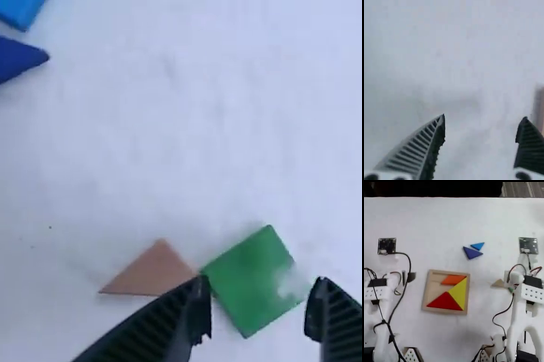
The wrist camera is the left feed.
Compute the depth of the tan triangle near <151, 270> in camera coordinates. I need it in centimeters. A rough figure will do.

18 cm, roughly.

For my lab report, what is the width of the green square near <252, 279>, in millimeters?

Something like 36 mm.

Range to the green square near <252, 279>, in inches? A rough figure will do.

About 7 in from the camera.

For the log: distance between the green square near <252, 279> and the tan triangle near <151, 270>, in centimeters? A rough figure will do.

Somewhere around 4 cm.

